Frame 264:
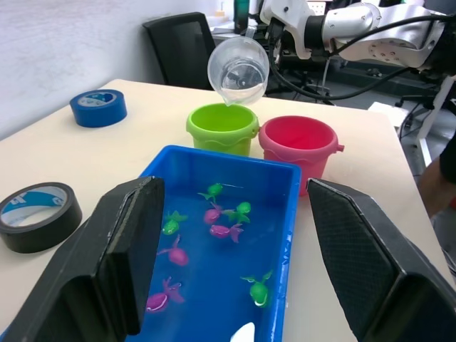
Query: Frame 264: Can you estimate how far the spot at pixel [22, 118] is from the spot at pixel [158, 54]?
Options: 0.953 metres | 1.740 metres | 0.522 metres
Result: 0.522 metres
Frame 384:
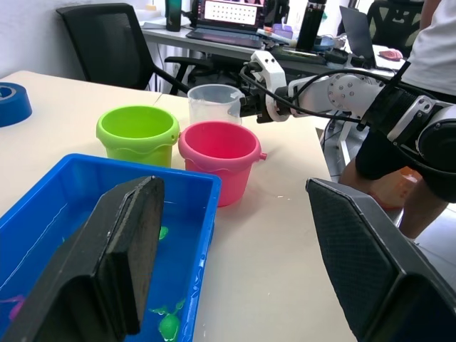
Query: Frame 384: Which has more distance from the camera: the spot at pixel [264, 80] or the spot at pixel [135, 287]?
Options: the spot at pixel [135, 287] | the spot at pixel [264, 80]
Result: the spot at pixel [264, 80]
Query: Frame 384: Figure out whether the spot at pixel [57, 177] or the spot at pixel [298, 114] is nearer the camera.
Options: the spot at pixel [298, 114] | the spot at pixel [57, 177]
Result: the spot at pixel [57, 177]
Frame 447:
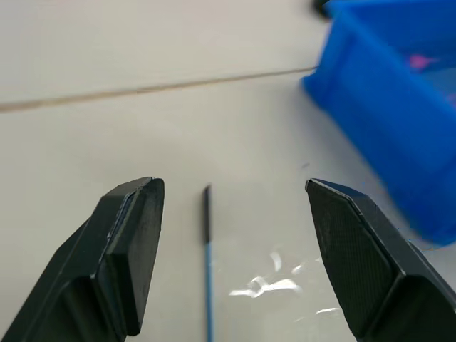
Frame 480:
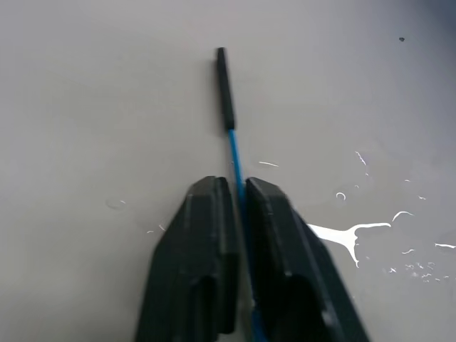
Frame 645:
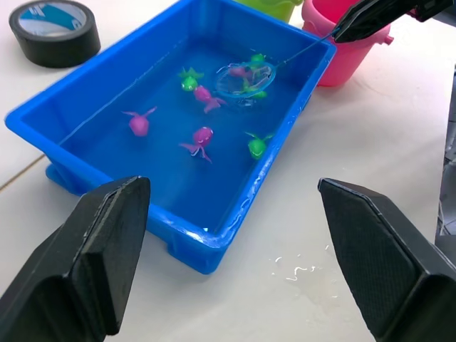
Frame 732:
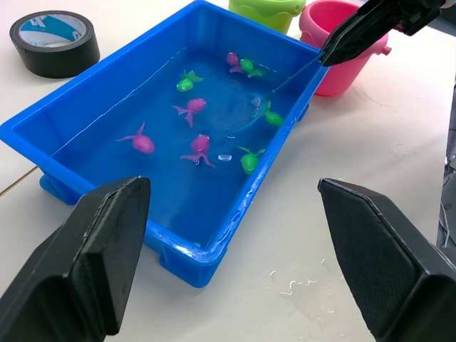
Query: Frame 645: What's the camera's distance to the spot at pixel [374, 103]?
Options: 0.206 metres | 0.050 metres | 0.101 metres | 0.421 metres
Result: 0.421 metres
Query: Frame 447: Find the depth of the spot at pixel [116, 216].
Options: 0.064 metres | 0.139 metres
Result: 0.064 metres
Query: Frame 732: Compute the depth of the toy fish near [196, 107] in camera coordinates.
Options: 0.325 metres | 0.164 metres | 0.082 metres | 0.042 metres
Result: 0.325 metres
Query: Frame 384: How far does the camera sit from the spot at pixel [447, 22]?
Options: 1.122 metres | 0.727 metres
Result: 0.727 metres
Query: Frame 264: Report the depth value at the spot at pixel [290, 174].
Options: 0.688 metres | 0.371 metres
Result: 0.371 metres
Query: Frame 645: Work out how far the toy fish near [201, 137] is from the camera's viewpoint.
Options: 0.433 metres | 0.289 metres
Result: 0.289 metres
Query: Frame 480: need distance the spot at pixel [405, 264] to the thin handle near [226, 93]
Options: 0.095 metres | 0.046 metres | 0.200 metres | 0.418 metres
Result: 0.095 metres
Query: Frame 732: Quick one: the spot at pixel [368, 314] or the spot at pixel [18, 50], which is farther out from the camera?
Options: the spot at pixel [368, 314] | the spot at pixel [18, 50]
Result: the spot at pixel [18, 50]
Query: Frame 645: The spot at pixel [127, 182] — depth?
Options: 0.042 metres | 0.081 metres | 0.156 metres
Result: 0.081 metres
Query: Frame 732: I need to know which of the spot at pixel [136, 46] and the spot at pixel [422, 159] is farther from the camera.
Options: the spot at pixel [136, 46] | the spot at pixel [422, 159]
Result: the spot at pixel [422, 159]
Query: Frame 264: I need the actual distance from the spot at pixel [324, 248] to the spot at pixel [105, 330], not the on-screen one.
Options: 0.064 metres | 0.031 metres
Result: 0.064 metres
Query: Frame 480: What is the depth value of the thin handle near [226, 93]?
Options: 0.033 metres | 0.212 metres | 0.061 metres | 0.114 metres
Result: 0.114 metres
